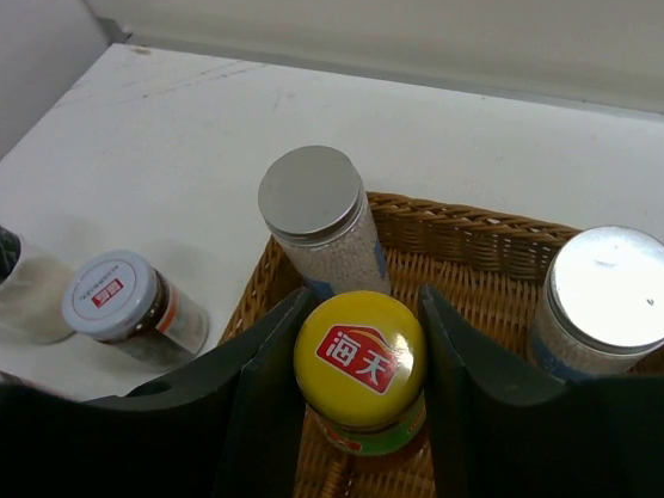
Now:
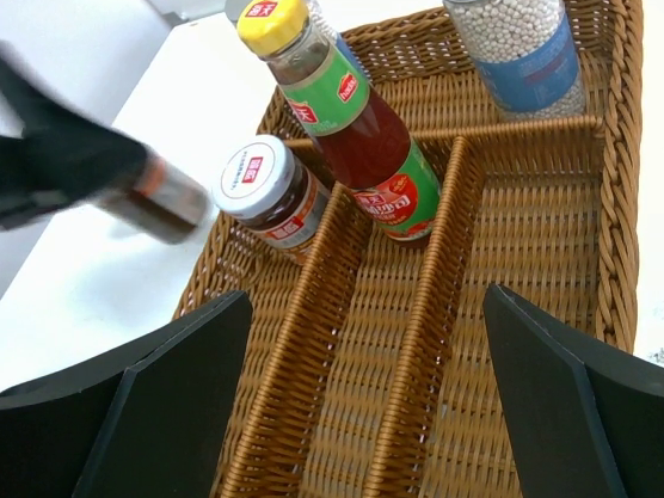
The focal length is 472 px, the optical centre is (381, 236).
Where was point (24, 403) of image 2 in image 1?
on the gripper
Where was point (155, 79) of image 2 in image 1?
[80, 111]
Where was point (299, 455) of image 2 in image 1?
out of view
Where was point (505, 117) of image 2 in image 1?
hidden
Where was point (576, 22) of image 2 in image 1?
hidden
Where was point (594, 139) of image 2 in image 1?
hidden
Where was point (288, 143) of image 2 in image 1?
hidden
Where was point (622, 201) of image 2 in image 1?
out of view
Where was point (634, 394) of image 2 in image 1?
on the gripper
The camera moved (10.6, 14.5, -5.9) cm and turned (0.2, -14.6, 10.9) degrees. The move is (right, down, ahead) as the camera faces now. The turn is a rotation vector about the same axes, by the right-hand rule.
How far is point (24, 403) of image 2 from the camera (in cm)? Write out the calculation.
Same point in image 1: it moves with the camera, so can't triangulate
Estimated depth ≈ 6.1 cm
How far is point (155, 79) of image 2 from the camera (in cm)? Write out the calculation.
Same point in image 1: (80, 111)
Lens distortion: small
With the camera's turn undone = (80, 111) rotated by (-0.2, 14.6, -10.9) degrees = (213, 169)
Shift in y = 169 − 79 = 90 px
Pixels from centre = 169 − 236 = -67 px
Depth = (focal length × move down − pixels from centre × move ahead) / shift = (472 × 14.5 − (-67) × (-5.9)) / 90 = (6844 − 395.3) / 90 = 6448.7 / 90 = 71.7 cm
